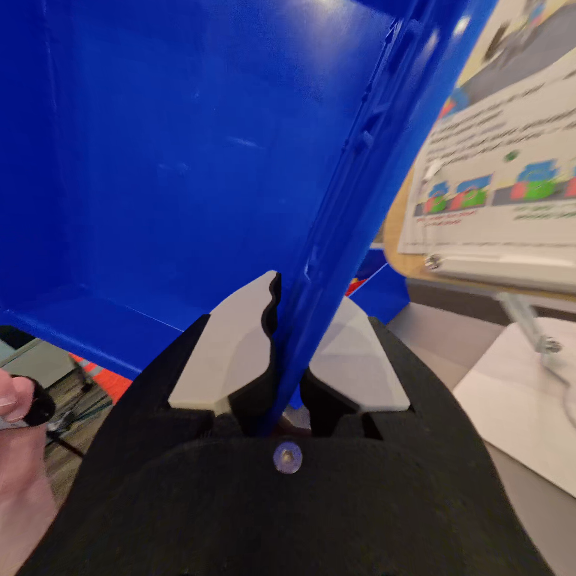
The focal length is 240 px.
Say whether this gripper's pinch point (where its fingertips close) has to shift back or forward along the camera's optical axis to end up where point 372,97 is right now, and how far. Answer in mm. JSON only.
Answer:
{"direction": "back", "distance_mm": 49}

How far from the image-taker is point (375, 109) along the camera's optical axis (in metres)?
0.08

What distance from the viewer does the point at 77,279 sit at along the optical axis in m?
0.21

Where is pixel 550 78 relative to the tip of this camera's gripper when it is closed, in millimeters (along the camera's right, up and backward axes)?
(160, 121, -3)

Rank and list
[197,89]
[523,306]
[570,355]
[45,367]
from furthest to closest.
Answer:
[45,367] → [570,355] → [523,306] → [197,89]

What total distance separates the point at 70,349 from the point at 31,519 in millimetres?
179

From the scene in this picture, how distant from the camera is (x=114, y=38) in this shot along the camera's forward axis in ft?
0.47

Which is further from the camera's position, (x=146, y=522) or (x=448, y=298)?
(x=448, y=298)

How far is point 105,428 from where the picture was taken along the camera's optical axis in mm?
58

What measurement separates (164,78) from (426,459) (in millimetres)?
215

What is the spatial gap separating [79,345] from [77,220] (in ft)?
0.32

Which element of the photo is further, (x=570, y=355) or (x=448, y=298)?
(x=448, y=298)

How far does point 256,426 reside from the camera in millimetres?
94

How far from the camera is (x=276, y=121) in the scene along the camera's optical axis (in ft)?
0.47

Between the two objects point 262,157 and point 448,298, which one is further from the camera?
point 448,298

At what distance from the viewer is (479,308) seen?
0.34m

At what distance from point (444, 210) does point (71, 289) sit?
1.059 feet

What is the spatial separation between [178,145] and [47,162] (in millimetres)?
96

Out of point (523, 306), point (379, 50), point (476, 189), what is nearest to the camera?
point (379, 50)

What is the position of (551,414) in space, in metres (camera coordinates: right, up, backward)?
(0.234, -0.112, -0.214)

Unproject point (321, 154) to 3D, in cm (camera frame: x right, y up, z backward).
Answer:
(2.0, 7.9, -14.4)

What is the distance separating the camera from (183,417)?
6.1cm

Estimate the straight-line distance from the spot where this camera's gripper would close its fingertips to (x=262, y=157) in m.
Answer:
0.08

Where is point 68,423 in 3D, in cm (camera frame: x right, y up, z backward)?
(-241.3, -149.1, -266.1)

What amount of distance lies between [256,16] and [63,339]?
0.24 metres

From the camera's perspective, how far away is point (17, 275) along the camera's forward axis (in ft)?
0.58

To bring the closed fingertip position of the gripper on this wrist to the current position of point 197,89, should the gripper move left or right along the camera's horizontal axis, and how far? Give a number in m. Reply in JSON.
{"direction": "left", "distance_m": 0.055}
